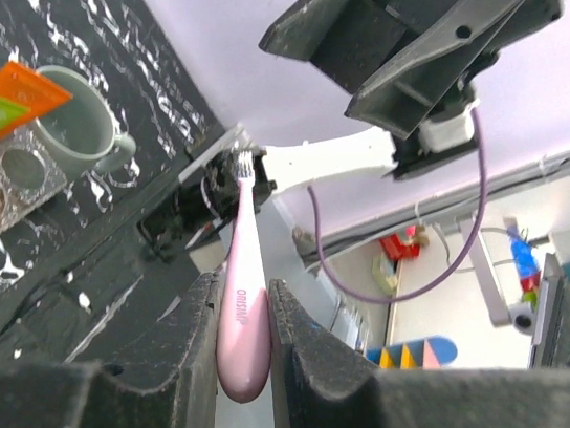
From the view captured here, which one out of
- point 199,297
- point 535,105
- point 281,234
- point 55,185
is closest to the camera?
point 199,297

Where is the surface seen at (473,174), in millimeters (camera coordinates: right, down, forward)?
(330, -69, 826)

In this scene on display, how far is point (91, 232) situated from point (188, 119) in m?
0.312

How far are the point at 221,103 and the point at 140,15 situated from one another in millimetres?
210

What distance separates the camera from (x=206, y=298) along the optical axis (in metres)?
0.115

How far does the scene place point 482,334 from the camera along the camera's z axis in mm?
2961

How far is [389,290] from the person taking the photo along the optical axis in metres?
3.780

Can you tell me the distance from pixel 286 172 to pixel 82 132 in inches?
10.04

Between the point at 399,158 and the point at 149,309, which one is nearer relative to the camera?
the point at 149,309

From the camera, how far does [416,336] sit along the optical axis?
3217 millimetres

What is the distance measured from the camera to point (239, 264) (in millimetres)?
155

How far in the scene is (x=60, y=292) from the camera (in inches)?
17.79

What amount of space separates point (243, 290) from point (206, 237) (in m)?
0.553

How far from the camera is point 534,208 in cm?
378.7

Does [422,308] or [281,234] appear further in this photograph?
[422,308]

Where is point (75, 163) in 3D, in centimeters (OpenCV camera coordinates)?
(-18.5, -4.5, 38.9)

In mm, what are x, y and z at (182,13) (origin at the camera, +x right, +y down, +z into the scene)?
(-184, -359, 809)

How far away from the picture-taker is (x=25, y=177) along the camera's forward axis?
1.125 feet

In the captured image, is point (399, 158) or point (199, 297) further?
point (399, 158)

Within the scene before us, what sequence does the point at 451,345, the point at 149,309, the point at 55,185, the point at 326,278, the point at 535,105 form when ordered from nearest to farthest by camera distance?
the point at 55,185 → the point at 149,309 → the point at 535,105 → the point at 326,278 → the point at 451,345

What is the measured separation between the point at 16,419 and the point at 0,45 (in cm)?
58.5

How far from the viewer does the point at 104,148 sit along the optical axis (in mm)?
424

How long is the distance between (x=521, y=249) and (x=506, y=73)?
10.519 feet
